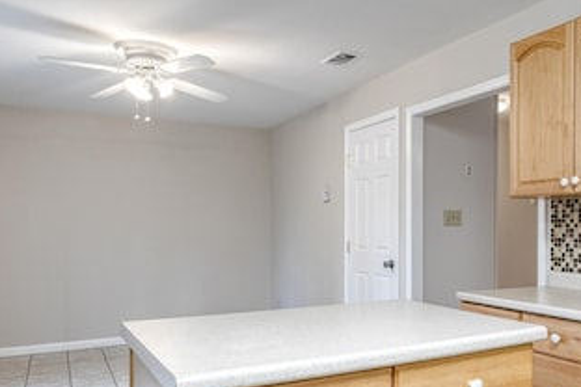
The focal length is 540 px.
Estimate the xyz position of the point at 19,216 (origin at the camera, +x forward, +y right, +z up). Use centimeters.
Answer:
(544, -256, -25)

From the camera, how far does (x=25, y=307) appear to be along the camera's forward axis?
5.41 metres

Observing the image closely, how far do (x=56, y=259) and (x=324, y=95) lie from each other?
3086 mm

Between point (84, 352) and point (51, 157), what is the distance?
1.94 m

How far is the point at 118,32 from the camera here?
11.2 feet

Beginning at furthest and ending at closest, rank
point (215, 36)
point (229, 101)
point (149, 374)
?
point (229, 101), point (215, 36), point (149, 374)

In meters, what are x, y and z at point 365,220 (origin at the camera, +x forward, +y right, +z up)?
(4.43, 0.64, -0.23)

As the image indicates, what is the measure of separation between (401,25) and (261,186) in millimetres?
3432

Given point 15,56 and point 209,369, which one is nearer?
point 209,369

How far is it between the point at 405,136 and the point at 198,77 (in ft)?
5.53

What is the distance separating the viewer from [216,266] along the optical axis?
6.15 metres

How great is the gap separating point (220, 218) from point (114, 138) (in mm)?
1374

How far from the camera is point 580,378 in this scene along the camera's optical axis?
1.87 m

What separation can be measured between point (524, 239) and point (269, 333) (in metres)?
4.36

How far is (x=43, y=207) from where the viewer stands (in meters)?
5.53

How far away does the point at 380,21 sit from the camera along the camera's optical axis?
3.21 metres

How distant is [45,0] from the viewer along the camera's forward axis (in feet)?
9.85

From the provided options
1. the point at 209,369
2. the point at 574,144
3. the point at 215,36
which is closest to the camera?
the point at 209,369

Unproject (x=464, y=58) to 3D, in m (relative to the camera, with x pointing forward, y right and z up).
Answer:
(3.42, 1.11, 0.85)

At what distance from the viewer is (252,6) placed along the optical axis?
3027 mm

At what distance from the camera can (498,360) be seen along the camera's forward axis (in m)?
1.32

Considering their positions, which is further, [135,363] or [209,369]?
[135,363]

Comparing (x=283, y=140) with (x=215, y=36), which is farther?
(x=283, y=140)
